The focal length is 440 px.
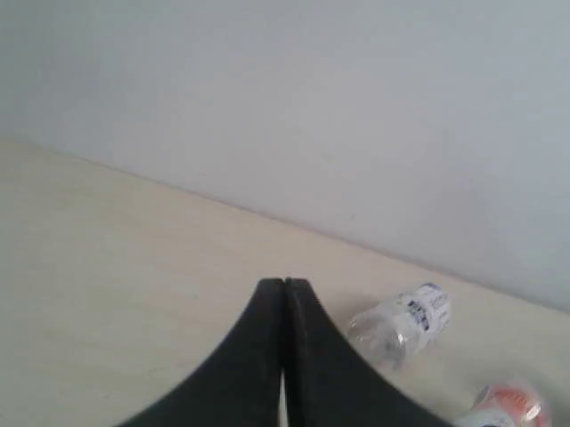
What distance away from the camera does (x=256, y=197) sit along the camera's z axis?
0.726 metres

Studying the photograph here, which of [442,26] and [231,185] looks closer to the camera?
[442,26]

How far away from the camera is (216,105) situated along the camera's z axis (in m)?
0.661

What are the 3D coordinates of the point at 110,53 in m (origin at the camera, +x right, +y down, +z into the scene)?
(-0.246, -0.199, 0.629)

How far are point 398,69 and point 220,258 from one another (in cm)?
36.8

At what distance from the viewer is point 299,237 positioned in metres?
0.661

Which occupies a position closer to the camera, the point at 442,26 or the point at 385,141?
the point at 442,26

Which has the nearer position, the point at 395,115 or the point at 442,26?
the point at 442,26

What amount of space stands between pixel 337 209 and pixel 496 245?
28.6 centimetres

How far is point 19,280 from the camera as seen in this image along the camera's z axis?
15.94 inches

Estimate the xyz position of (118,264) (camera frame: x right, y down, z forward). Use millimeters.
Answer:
(-177, 76, 471)

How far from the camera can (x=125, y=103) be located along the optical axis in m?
0.660

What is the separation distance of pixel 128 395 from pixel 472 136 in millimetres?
584

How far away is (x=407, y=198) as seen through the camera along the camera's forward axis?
0.726m

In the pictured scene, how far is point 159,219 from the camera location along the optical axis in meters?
0.580

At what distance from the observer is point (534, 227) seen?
0.746 meters

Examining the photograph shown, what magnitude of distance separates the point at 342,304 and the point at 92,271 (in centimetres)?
28.6

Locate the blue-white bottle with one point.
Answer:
(403, 323)
